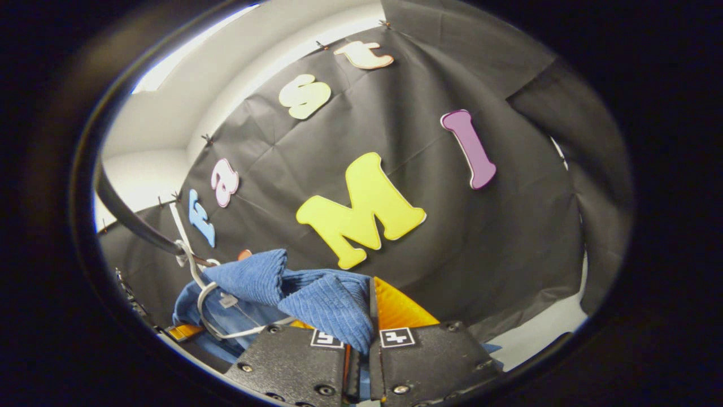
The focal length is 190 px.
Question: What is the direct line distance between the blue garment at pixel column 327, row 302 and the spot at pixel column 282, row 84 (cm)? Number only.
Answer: 91.0

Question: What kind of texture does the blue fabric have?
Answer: Ribbed, like corduroy

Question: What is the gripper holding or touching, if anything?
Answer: The gripper appears to be holding a piece of blue fabric between its jaws.

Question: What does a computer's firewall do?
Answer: Blocks unwanted network traffic

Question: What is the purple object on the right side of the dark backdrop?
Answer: It is a decorative letter that looks like a capital I.

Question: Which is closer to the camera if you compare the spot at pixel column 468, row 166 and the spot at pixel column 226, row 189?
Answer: spot at pixel column 468, row 166

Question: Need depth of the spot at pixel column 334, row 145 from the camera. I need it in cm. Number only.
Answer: 55.5

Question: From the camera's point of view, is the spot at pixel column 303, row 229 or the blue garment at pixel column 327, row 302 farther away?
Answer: spot at pixel column 303, row 229

